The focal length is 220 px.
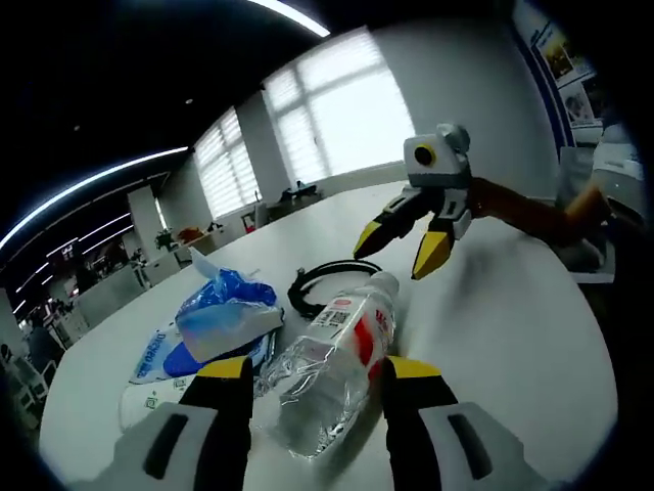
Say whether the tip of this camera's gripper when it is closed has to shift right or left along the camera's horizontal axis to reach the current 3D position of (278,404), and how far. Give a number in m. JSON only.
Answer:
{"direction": "left", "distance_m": 0.021}

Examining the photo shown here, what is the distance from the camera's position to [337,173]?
2.503 m

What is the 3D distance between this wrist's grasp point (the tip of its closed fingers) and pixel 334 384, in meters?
0.027

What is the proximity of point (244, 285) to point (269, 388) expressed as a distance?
128mm

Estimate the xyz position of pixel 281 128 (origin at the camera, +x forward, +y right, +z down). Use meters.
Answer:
(2.634, -0.604, -1.836)

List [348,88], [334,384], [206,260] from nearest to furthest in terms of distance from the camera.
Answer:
[334,384]
[206,260]
[348,88]

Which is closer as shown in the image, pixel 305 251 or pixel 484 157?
pixel 305 251

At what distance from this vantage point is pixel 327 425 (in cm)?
9.7

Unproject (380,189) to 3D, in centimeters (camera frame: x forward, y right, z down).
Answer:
(124.6, 34.3, -41.8)

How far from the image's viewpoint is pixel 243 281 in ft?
0.721

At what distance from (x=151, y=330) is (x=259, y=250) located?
16.87 inches

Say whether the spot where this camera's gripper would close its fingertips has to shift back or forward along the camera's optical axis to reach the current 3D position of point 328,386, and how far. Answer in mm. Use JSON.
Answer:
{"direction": "back", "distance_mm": 19}

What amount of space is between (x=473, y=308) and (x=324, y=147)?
105.18 inches

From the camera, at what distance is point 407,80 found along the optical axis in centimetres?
154.4

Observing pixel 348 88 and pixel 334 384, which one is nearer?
pixel 334 384

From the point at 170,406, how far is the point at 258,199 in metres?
3.741

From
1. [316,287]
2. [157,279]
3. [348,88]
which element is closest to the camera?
[316,287]

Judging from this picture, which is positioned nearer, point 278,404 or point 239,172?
point 278,404

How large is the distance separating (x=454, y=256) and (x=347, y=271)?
16.9 cm

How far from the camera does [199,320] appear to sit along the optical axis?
17.1 cm

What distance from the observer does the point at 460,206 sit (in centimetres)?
19.9

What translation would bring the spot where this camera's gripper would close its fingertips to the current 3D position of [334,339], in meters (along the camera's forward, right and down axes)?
(0.004, 0.009, -0.001)

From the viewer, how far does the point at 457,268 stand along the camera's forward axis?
249mm

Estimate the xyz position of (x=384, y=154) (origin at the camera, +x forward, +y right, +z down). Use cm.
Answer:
(209.0, 65.1, -111.4)

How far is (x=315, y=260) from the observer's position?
44.4 centimetres

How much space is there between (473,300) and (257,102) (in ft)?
11.990

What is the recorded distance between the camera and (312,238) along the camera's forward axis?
0.615 metres
